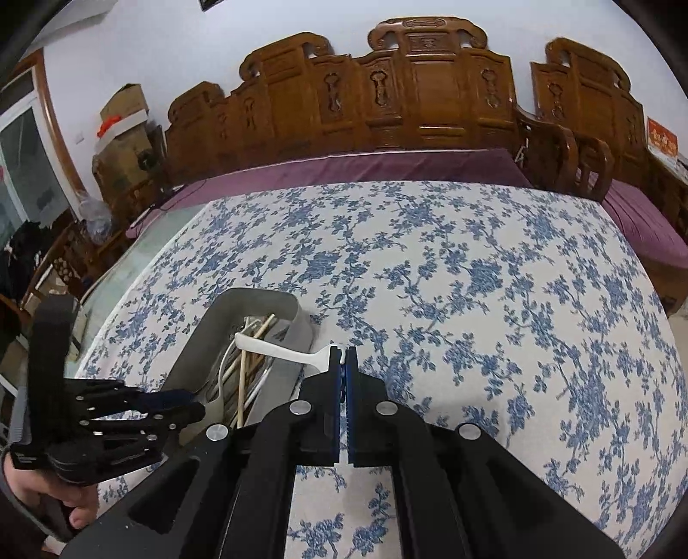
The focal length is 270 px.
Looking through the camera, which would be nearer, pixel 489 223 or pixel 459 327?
pixel 459 327

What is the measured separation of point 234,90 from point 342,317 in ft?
4.93

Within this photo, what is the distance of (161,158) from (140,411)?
6.479 feet

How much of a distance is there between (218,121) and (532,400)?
5.766 feet

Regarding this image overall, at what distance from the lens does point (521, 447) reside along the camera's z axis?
0.16 m

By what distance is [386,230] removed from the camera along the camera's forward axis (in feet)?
1.37

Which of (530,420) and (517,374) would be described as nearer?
(530,420)

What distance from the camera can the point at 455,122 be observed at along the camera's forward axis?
2.876 ft

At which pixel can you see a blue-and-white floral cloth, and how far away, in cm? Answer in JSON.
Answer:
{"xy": [473, 280], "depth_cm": 30.8}

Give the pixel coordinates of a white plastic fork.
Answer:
(284, 351)

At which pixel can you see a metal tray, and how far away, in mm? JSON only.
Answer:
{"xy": [258, 297], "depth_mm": 306}

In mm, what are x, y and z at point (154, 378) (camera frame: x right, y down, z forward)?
(-272, 127, 296)

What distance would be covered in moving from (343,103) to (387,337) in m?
1.15

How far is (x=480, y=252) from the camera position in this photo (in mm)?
340

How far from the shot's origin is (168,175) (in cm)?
152.1

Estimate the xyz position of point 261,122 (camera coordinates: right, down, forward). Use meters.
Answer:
(-0.430, -0.887, 1.150)

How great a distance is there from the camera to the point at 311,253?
0.41 m

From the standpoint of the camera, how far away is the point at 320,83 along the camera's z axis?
3.143ft

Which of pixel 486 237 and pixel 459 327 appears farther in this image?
pixel 486 237

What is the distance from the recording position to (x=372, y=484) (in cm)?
17.9
